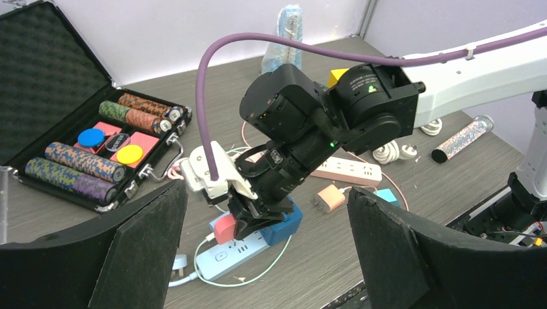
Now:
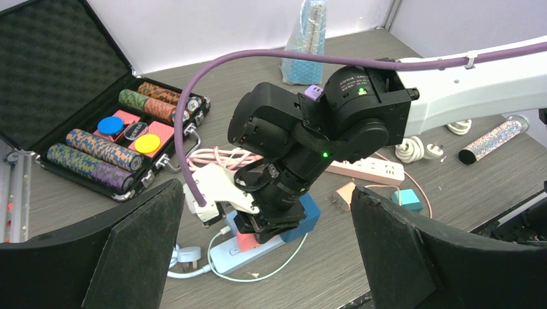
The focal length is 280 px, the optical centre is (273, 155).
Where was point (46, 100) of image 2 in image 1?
[23, 114]
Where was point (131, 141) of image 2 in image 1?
[112, 152]
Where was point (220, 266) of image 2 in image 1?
[207, 272]
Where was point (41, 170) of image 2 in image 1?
[19, 186]
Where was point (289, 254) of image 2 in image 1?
[274, 257]
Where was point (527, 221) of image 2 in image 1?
[495, 213]
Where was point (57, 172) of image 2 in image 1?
[36, 186]
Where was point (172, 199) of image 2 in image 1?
on the gripper
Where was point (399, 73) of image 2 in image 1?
moved
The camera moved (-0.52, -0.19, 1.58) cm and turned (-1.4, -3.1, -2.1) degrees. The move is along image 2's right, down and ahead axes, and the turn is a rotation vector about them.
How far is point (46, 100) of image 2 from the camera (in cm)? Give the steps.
Same point in image 1: (23, 114)
Lens distortion: small
Corrected for the turn = (23, 114) rotated by (1.4, 3.1, 2.1) degrees = (50, 100)
Parallax in x = 50 - 46 = 4 px, too small to triangulate
Estimated depth ≈ 53.9 cm
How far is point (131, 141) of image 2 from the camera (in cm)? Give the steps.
Same point in image 1: (112, 152)
Lens distortion: small
Corrected for the turn = (112, 152) rotated by (1.4, 3.1, 2.1) degrees = (132, 140)
Parallax in x = 132 - 131 = 1 px, too small to triangulate
Estimated depth ≈ 57.9 cm
